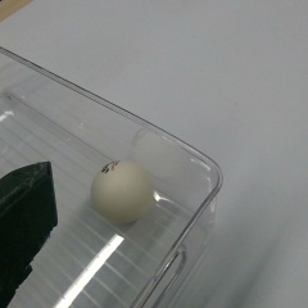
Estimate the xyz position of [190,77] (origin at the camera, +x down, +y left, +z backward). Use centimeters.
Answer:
(-7.6, -3.7, -27.7)

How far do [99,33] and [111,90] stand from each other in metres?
0.10

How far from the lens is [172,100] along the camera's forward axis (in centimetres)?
26.4

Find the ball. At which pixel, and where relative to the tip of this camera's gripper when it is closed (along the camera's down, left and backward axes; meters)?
(122,191), offset (0.015, 0.034, -0.058)

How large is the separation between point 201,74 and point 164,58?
48mm

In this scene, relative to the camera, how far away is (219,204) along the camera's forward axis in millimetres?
203

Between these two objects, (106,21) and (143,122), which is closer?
(143,122)

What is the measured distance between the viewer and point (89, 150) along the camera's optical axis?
0.25 m

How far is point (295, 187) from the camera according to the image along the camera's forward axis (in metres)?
0.20

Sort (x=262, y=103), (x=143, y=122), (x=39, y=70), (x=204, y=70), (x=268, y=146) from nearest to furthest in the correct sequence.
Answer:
(x=143, y=122) < (x=39, y=70) < (x=268, y=146) < (x=262, y=103) < (x=204, y=70)

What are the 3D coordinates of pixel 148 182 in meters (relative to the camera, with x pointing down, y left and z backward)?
(0.019, 0.003, -0.181)

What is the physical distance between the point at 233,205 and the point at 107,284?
0.335 feet

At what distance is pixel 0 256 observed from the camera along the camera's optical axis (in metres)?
0.06

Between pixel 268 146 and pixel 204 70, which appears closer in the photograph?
pixel 268 146

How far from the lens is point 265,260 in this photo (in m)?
0.18

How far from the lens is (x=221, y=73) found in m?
0.27

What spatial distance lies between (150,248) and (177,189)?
0.05 m

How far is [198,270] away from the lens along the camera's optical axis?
7.16 inches
